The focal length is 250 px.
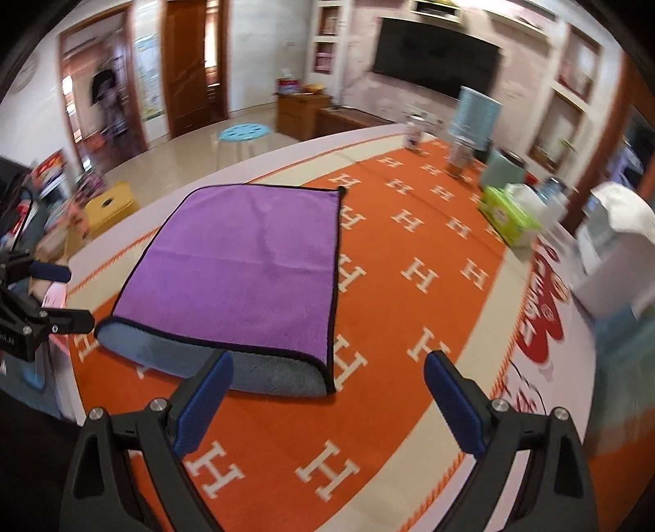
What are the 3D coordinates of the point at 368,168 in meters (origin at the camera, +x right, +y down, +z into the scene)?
(0.090, -0.252, 0.516)

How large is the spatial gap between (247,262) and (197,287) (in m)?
0.073

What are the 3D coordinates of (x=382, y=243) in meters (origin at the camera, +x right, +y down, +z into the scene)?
(0.082, -0.058, 0.371)

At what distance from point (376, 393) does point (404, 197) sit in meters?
0.373

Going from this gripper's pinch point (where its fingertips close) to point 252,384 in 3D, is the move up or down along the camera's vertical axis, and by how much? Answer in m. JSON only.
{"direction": "down", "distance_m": 0.062}

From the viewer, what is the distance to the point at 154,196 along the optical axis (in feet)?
5.242

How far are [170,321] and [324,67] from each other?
2874mm

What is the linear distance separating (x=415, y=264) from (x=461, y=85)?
2010 mm

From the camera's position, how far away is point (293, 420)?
0.212m

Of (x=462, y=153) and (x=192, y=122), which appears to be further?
(x=192, y=122)

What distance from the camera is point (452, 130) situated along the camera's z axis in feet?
2.026

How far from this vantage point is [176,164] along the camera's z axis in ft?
6.277

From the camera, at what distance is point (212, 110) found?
268.7cm

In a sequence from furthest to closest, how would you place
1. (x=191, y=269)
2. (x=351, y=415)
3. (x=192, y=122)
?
1. (x=192, y=122)
2. (x=191, y=269)
3. (x=351, y=415)

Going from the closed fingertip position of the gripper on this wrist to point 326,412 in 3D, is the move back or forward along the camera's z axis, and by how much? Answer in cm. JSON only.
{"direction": "forward", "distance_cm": 9.1}

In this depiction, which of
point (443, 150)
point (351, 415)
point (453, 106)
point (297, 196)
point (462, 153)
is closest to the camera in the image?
point (351, 415)

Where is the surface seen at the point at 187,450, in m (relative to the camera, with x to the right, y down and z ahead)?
(-0.049, 0.059, 0.062)

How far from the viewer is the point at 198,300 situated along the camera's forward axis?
272mm

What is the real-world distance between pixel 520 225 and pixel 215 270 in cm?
54.3

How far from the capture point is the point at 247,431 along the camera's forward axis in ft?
0.652

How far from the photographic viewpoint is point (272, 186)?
0.424 metres

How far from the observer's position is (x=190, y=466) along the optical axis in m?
0.164

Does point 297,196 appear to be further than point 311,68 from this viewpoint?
No

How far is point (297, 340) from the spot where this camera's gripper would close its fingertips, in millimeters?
138

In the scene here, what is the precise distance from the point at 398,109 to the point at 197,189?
88.37 inches

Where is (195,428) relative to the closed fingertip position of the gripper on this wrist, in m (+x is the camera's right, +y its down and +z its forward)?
(-0.050, 0.018, -0.058)

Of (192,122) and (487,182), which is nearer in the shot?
(487,182)
